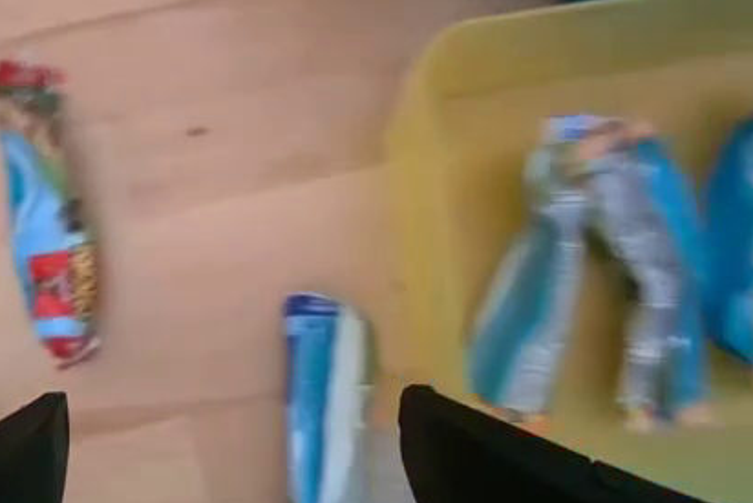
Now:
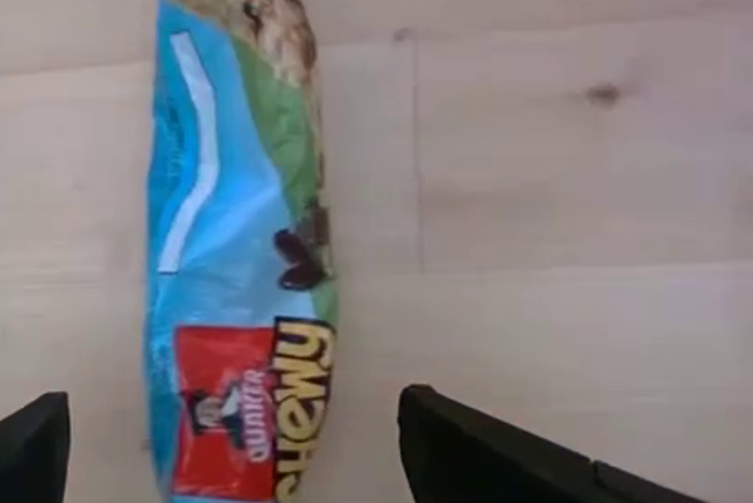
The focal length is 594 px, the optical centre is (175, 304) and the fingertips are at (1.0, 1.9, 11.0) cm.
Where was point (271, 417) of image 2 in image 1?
[71, 284]
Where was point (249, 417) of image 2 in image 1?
[62, 285]
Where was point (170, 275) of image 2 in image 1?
[21, 235]
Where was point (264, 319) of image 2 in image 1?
[62, 247]
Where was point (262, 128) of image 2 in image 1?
[44, 172]
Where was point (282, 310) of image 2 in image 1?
[70, 242]
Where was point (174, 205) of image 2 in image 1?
[20, 205]
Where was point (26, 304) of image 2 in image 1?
out of view
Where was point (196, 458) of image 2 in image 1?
[41, 303]
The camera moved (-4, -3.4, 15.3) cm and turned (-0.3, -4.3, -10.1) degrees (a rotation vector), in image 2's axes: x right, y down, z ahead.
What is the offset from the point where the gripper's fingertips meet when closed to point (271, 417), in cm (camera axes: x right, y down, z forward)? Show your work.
In image 1: (71, 284)
Lens distortion: small
Without the rotation = (71, 284) rotated by (0.3, 4.3, 10.1) degrees = (122, 267)
Shift in y = 267 - 417 = -150 px
Pixels from centre = 267 - 304 = -37 px
Depth = (focal length * move down - pixels from centre * move ahead) / shift = (594 * (-3.4) - (-37) * 15.3) / (-150) = (-2019.6 - (-566.1)) / (-150) = -1453.5 / (-150) = 9.7 cm
Right of the camera = (x - centre x) * depth / focal length = (271 - 175) * 9.7 / 594 = 1.6 cm
Down from the camera = (y - centre y) * depth / focal length = (417 - 304) * 9.7 / 594 = 1.8 cm
Offset = (right, down, depth) - fingertips = (1.6, 1.8, 9.7) - (1.0, 1.9, 11.0) = (0.6, -0.1, -1.3) cm
Would the fingertips close on that exact spot? yes
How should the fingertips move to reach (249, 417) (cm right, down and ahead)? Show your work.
In image 1: (62, 285)
Lens distortion: small
Without the rotation = (62, 285) rotated by (0.3, 4.3, 10.1) degrees = (113, 267)
Shift in y = 267 - 417 = -150 px
Pixels from centre = 267 - 304 = -37 px
Depth = (focal length * move down - pixels from centre * move ahead) / shift = (594 * (-3.4) - (-37) * 15.3) / (-150) = (-2019.6 - (-566.1)) / (-150) = -1453.5 / (-150) = 9.7 cm
Right of the camera = (x - centre x) * depth / focal length = (249 - 175) * 9.7 / 594 = 1.2 cm
Down from the camera = (y - centre y) * depth / focal length = (417 - 304) * 9.7 / 594 = 1.8 cm
Offset = (right, down, depth) - fingertips = (1.2, 1.8, 9.7) - (1.0, 1.9, 11.0) = (0.2, -0.1, -1.3) cm
Would the fingertips close on that exact spot? yes
